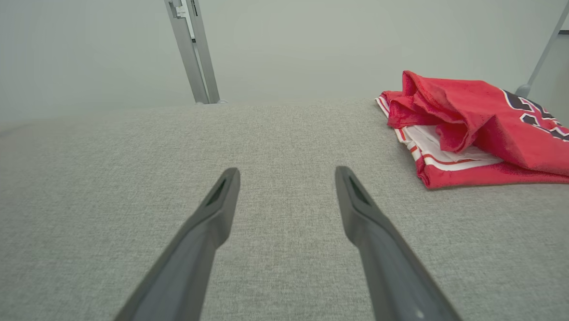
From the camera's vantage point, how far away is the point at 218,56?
640 mm

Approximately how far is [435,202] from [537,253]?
73 mm

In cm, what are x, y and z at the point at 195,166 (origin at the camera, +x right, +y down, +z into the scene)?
(-9.4, 0.6, 25.0)

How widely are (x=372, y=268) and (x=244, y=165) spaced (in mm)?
192

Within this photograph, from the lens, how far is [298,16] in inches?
23.09

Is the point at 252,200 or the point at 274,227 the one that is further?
the point at 252,200

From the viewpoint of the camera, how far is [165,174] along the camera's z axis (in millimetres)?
241

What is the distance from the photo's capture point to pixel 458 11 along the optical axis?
59.0cm

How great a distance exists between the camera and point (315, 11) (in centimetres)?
58.1

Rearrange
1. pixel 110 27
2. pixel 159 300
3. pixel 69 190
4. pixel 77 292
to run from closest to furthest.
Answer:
1. pixel 159 300
2. pixel 77 292
3. pixel 69 190
4. pixel 110 27

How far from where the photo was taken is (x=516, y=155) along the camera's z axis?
8.27 inches

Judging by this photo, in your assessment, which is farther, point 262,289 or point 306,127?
point 306,127

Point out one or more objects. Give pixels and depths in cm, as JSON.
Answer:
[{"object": "grey post", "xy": [190, 40], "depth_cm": 61.4}, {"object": "pale wall", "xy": [308, 30], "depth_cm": 60.8}]

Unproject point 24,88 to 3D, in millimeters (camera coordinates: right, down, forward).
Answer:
(-795, -219, 663)

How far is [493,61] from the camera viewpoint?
66.9 cm

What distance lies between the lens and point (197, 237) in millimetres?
72

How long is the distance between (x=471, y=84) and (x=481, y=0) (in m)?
0.477

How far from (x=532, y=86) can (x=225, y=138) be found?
3.112 feet
